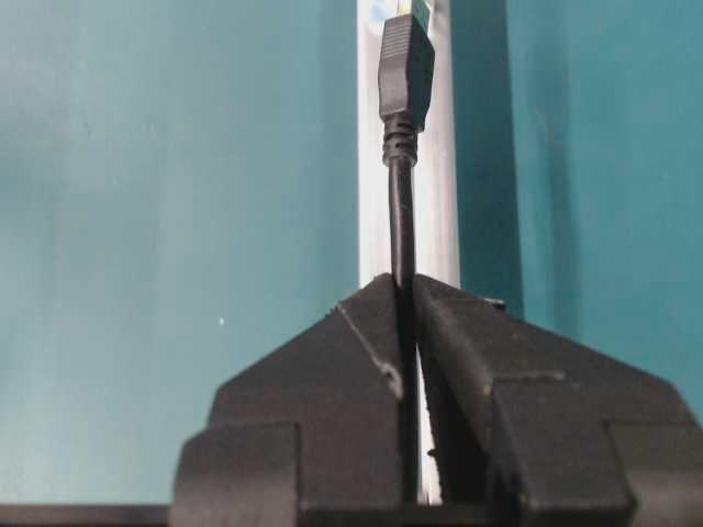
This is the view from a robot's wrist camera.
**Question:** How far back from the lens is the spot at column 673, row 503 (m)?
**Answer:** 0.066 meters

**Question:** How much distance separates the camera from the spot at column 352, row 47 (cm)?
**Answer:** 25.7 centimeters

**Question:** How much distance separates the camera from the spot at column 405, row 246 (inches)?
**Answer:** 6.1 inches

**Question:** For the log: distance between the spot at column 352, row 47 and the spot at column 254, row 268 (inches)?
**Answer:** 3.4 inches

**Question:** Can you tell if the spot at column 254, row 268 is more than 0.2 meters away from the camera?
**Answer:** Yes

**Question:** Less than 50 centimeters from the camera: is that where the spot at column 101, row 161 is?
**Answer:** Yes

